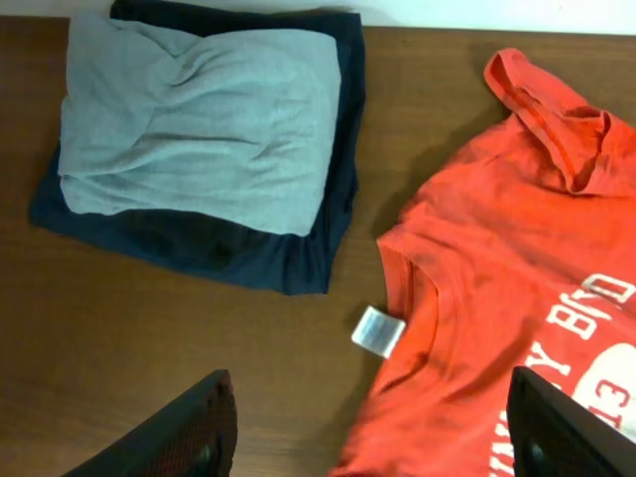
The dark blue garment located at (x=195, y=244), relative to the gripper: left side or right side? Left, judging by the image.
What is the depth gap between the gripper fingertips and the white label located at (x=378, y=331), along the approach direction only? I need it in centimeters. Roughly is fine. It's 24 cm.
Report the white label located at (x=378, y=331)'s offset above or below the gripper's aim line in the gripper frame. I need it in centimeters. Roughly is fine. The up/down move of the end effector in its own frame that lines it up with the white label located at (x=378, y=331) is 17 cm down.
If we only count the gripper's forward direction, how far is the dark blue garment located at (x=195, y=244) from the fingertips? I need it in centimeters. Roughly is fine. The dark blue garment located at (x=195, y=244): 25 cm.
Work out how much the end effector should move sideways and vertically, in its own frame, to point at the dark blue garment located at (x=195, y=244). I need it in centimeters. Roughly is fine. Go 15 cm to the left and 9 cm down.
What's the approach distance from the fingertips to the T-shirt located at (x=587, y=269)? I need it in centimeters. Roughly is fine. About 27 cm along the axis.
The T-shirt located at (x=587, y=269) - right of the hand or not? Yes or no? Yes.
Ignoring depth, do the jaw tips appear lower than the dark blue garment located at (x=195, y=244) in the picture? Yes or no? Yes.
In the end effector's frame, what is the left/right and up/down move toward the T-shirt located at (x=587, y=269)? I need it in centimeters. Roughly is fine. In the end effector's frame, pointing the fingers straight at the T-shirt located at (x=587, y=269) calls for a shift of 19 cm to the right and 12 cm down.
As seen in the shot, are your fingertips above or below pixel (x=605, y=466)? The fingertips appear above pixel (x=605, y=466) in the shot.
